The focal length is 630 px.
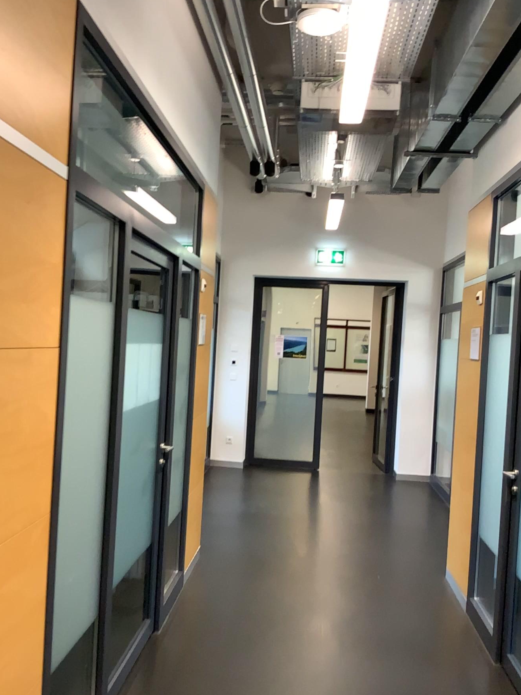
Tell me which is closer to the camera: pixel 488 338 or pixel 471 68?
pixel 471 68

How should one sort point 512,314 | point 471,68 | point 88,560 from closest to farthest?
point 88,560 < point 471,68 < point 512,314

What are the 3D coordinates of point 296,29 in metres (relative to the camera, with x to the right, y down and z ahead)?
(0.17, -1.53, 3.05)

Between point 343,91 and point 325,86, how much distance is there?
1.84ft

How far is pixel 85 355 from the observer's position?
2.23m

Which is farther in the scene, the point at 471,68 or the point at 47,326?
the point at 471,68

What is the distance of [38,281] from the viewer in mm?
1746

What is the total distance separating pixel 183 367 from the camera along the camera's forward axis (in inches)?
157

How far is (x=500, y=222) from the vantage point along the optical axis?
369 centimetres

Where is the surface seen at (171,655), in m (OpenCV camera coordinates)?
(-0.45, 1.56, 3.20)

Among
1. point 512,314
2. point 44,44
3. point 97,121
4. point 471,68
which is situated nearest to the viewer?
point 44,44

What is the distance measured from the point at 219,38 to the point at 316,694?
344 centimetres

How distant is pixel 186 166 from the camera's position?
357 centimetres

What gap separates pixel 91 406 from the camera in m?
2.33

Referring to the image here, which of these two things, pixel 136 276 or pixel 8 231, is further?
pixel 136 276

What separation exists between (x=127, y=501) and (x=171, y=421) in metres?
0.56

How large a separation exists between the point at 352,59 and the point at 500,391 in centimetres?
203

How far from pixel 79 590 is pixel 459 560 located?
275 cm

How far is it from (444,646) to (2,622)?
8.66 feet

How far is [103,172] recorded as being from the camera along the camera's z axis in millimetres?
4381

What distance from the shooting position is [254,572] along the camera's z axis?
4.36 m

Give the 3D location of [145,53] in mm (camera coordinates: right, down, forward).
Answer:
(-486, -1235, 2653)

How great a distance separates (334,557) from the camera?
185 inches
